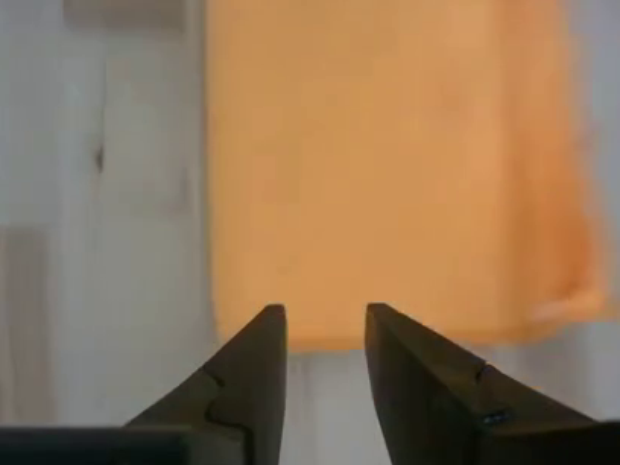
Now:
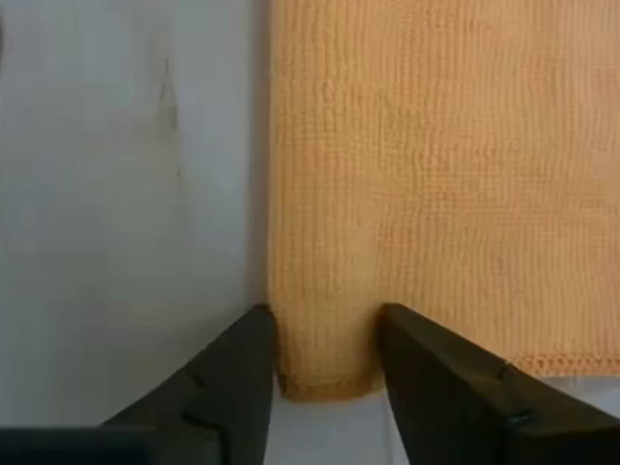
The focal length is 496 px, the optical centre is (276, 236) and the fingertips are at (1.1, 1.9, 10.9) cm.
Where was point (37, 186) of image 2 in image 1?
[113, 232]
